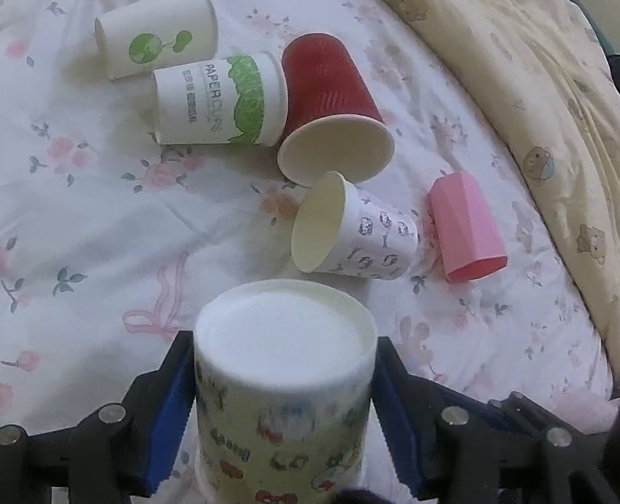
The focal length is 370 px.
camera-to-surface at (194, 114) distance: 21 cm
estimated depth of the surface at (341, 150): 27 cm
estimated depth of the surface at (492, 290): 38 cm
